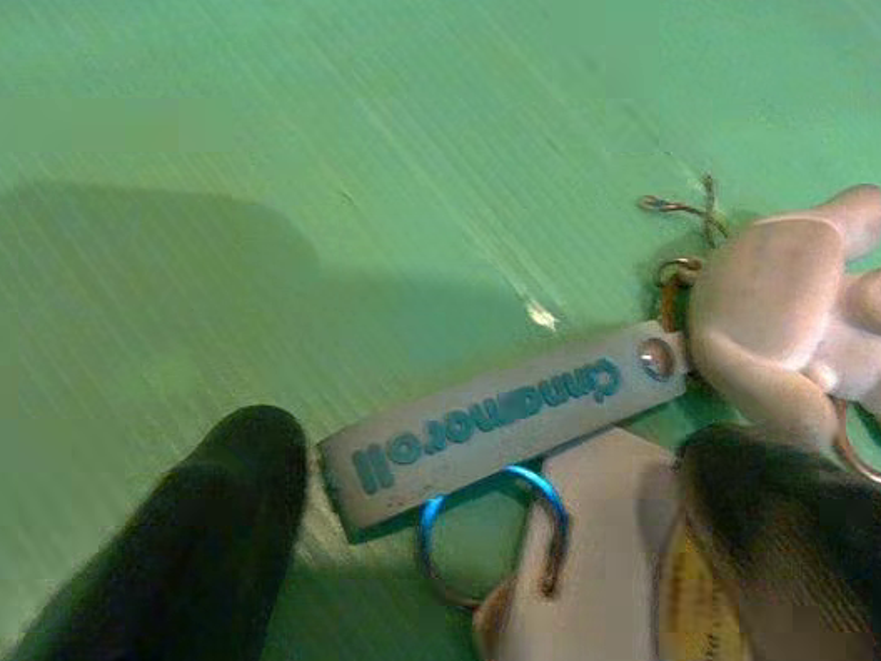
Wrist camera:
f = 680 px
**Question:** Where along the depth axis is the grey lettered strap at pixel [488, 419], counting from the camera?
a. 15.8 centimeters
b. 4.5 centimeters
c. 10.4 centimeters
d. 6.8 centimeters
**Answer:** c

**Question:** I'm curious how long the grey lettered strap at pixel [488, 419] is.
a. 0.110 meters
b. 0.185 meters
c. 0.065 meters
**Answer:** c

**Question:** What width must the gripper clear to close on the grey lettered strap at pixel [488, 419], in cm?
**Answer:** 1.5 centimeters.

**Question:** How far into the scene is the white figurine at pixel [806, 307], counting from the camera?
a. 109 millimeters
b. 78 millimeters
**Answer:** a

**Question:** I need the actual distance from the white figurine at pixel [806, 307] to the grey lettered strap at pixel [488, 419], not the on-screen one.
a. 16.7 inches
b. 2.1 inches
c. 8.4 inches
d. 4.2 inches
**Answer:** b

